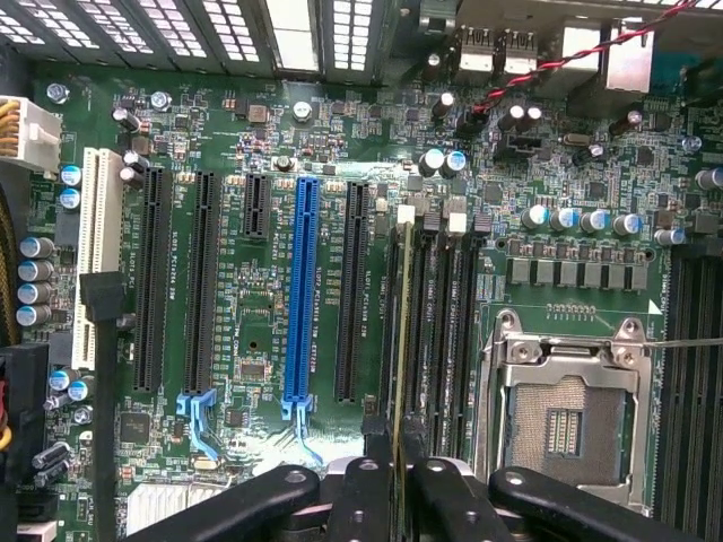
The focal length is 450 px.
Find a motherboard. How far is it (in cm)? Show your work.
Pixel: (337, 259)
Endpoints: (43, 302), (665, 329)
Apparent size = sqrt((665 - 43)^2 + (329 - 302)^2) = 623 px
Real size ≈ 26.7 cm
Depth = focal length * real size / apparent size = 450 * 26.7 / 623 = 19.3 cm
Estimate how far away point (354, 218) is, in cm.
17.9
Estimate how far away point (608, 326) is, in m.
0.194
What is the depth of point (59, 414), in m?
0.184
